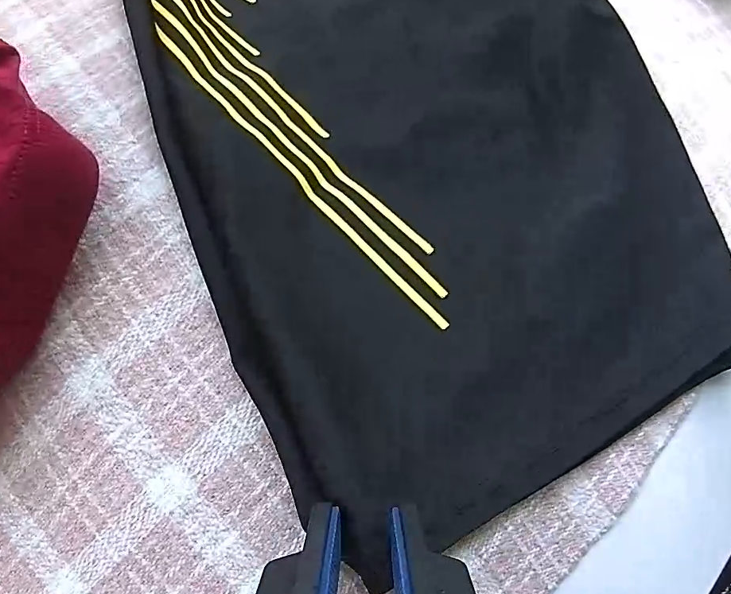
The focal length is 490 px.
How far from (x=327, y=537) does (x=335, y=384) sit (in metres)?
0.072

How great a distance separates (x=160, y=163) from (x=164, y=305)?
64 mm

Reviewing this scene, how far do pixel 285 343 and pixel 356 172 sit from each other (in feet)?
0.251

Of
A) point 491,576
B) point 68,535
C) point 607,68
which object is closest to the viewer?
point 68,535

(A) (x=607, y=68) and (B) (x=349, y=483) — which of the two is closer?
(B) (x=349, y=483)

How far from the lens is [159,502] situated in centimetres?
15.3

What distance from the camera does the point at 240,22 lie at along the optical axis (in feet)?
0.680

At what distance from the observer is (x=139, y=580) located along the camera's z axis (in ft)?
0.468

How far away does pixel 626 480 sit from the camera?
8.15 inches

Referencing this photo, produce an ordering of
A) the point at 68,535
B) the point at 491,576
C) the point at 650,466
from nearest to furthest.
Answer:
the point at 68,535 → the point at 491,576 → the point at 650,466

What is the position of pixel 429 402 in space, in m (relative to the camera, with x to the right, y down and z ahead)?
(0.024, 0.039, 0.176)

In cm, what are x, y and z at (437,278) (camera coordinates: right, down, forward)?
(2.8, -0.8, 19.0)

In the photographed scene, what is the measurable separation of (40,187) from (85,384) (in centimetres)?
7.6

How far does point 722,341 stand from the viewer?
0.225 m

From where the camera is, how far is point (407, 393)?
0.572 ft

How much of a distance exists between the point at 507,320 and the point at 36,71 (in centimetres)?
25.8

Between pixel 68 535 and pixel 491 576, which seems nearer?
pixel 68 535

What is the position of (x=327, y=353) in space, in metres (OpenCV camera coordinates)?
(-0.014, 0.020, 0.171)

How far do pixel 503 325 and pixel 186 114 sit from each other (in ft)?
0.523

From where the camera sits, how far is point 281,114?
0.194 metres

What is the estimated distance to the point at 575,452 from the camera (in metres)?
0.191

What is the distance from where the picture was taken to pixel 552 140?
0.230m

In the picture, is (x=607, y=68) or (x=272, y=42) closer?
(x=272, y=42)
